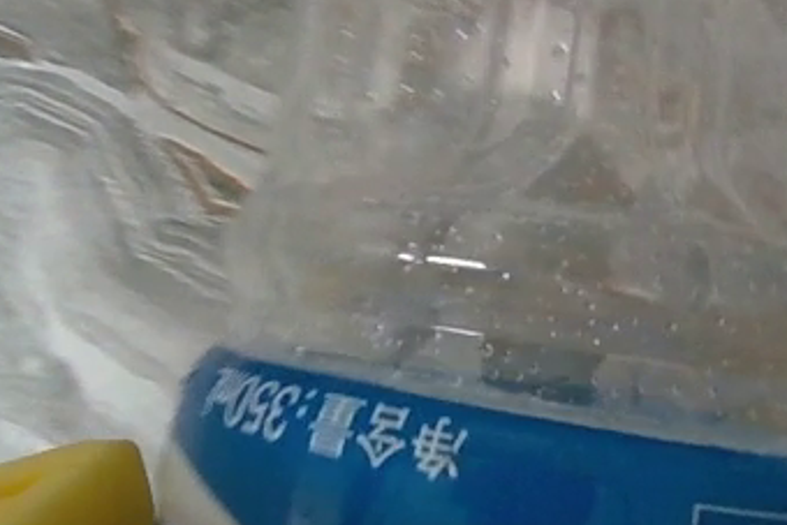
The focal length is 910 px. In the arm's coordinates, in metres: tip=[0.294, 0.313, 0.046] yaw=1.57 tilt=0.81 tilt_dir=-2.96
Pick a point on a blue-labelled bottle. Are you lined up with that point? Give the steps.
Blue-labelled bottle: at (510, 440)
Where the gripper would land if lowered vertically: (536, 477)
Offset right in the picture ≈ 0.005 m (measured parallel to the ground, though from here the point appears left of the landing spot)
Offset up in the picture ≈ 0.002 m
Picture right, in the arm's axes = (cos(yaw), sin(yaw)) = (cos(1.57), sin(1.57)) = (0.001, 1.000)
Picture up, in the arm's axes = (-sin(yaw), cos(yaw)) = (-1.000, 0.001)
Move = offset right × picture right + offset up × picture up = 0.005 × (0.001, 1.000) + 0.002 × (-1.000, 0.001) = (-0.002, 0.005) m
New position = tip + move = (0.294, 0.313) + (-0.002, 0.005) = (0.292, 0.318) m
Length of the move = √((-0.002)² + 0.005²) = 0.005 m
Lined up (within 0.02 m)? 0.005 < 0.02, so yes
